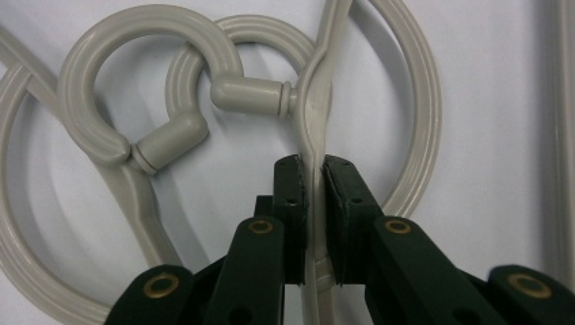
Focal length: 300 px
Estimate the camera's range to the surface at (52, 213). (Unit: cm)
Approx. 10.9 centimeters

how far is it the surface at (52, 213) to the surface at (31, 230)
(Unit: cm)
Approx. 0.8 centimeters

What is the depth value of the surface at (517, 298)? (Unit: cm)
Approx. 5.1 centimeters

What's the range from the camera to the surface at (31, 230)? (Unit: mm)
Approx. 106 millimeters

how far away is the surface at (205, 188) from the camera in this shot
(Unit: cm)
Approx. 11.0 centimeters

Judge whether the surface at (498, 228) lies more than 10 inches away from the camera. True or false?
False

